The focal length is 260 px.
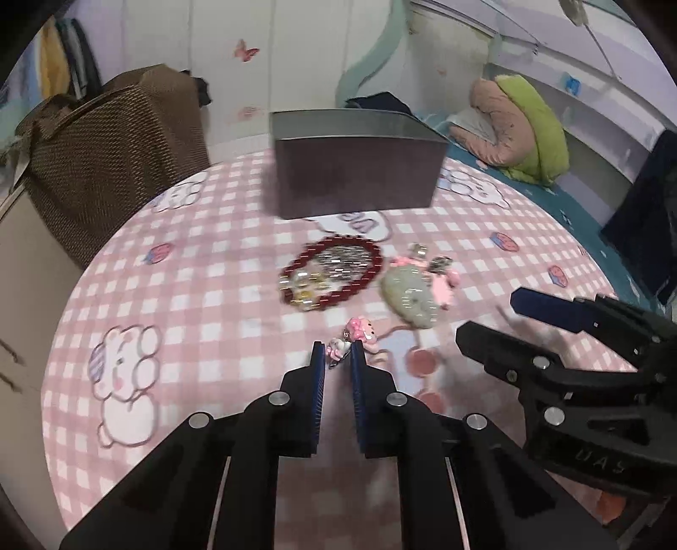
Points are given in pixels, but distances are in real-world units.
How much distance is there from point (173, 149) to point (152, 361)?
63.6 centimetres

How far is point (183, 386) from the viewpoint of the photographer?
0.371ft

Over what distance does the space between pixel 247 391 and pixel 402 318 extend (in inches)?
3.78

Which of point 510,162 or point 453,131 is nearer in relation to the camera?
point 510,162

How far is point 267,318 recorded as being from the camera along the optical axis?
0.146 metres

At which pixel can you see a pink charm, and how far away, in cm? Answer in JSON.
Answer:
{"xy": [363, 329], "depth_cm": 13.9}

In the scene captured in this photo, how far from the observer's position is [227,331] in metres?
0.138

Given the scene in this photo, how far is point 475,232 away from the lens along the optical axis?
0.217m

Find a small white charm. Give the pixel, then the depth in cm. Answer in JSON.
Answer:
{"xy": [339, 348], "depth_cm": 13.2}

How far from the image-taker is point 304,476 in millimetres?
93

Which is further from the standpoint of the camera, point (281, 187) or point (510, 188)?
point (510, 188)

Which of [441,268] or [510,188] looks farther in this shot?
[510,188]

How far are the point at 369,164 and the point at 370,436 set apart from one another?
0.179 meters

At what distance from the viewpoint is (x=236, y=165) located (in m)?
0.270

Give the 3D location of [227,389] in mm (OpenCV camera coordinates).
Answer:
(-56, 53, 116)

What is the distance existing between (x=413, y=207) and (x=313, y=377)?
0.615 ft

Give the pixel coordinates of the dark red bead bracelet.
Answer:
(332, 273)

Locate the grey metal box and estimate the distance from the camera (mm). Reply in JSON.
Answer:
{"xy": [356, 169], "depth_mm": 185}

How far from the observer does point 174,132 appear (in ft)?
1.774

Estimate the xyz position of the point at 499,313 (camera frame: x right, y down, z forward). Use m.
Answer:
(0.112, 0.021, 0.158)

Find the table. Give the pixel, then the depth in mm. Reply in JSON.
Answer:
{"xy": [178, 292], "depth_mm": 152}

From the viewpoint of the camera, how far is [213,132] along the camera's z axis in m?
1.101

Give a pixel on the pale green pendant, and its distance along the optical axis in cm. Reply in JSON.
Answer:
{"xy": [409, 298], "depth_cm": 15.7}
